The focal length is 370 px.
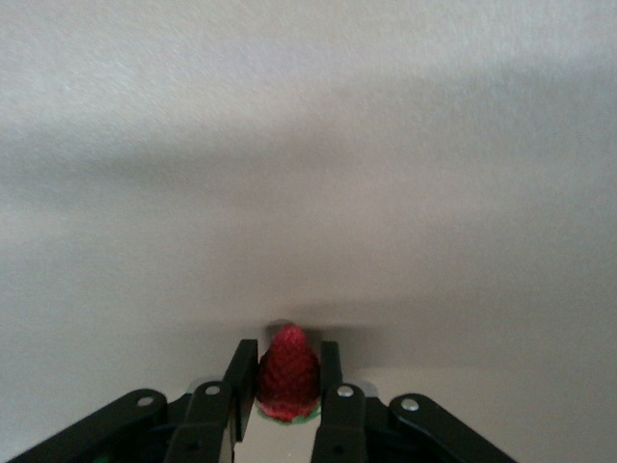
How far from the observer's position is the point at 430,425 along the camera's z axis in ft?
0.329

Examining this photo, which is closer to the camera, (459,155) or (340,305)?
(459,155)

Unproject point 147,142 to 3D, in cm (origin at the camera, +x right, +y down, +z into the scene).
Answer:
(-6.1, -3.5, 13.9)

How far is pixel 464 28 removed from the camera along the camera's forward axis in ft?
0.397

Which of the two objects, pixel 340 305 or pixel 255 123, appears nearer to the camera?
pixel 255 123

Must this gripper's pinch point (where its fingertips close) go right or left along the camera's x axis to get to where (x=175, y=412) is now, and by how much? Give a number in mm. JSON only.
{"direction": "left", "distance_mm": 31}

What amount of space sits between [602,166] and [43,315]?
0.778 feet

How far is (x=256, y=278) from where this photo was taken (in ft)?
0.511

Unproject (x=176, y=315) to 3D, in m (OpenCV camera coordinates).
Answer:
(-0.059, 0.035, 0.164)

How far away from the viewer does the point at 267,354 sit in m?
0.149

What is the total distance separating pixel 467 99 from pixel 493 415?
0.143m

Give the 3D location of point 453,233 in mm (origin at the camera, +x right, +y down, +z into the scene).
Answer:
(55, -1, 145)

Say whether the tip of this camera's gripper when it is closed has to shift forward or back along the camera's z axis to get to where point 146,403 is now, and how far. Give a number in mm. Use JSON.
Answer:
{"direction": "back", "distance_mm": 56}

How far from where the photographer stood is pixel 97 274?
159mm

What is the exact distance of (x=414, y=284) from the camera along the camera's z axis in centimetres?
15.3

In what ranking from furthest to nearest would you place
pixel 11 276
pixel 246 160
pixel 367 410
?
pixel 11 276
pixel 246 160
pixel 367 410

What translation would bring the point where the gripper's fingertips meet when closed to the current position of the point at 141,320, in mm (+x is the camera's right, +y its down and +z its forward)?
(-66, -24, 2)

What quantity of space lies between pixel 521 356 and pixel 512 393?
20 mm

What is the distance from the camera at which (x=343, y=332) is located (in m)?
0.163

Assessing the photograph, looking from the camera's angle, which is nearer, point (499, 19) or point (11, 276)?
point (499, 19)

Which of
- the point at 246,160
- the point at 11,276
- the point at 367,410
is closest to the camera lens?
the point at 367,410

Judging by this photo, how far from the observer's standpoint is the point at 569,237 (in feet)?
0.470

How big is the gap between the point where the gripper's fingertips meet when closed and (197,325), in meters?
0.046

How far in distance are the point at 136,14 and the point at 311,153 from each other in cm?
7.5

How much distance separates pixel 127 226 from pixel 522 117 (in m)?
0.154

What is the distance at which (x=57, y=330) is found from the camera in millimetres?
170

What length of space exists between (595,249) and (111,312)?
20.3 cm
